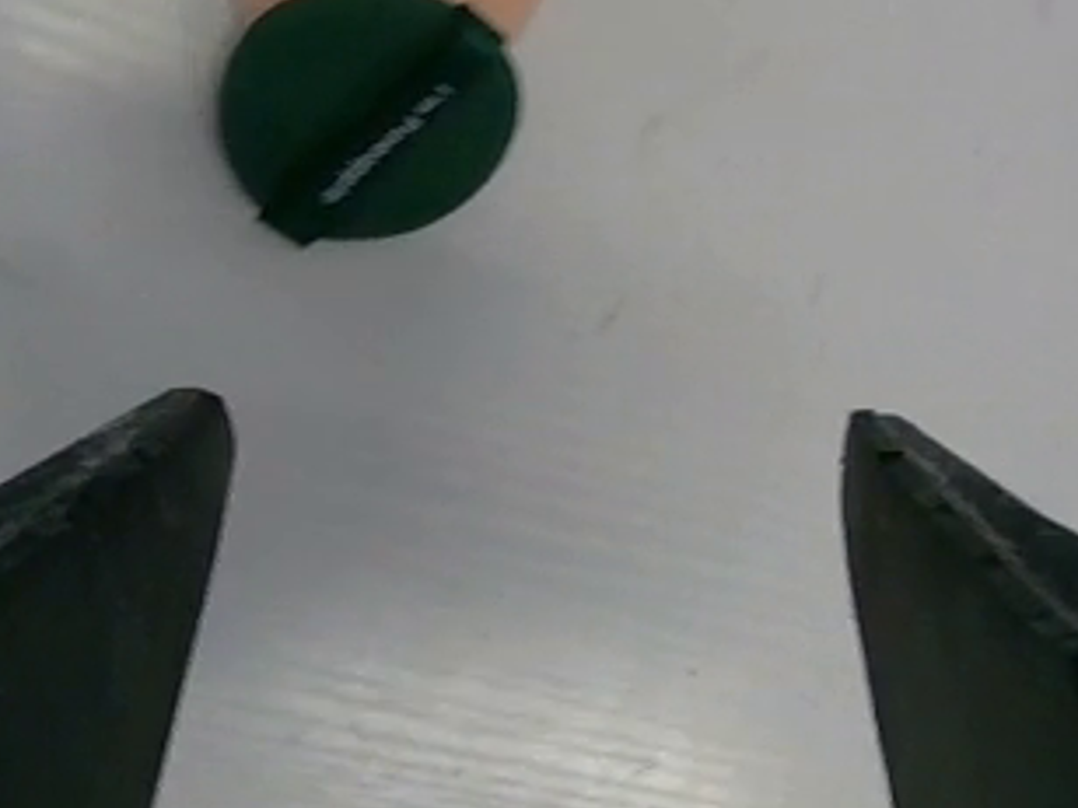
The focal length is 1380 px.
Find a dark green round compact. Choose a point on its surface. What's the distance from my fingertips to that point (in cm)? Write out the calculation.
Where the fingertips would meet: at (524, 435), depth ≈ 14.9 cm
Dark green round compact: at (365, 103), depth ≈ 23.4 cm
Ahead = object depth − fingertip depth = 23.4 − 14.9 = 8.5 cm
Right of the fingertips ≈ -3.0 cm
Down from the fingertips ≈ -4.7 cm
Distance = √(ahead² + right² + down²) = √(8.5² + (-3.0)² + (-4.7)²) = 10.2 cm
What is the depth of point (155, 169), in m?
0.239
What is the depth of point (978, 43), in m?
0.311
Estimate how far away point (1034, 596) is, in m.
0.091
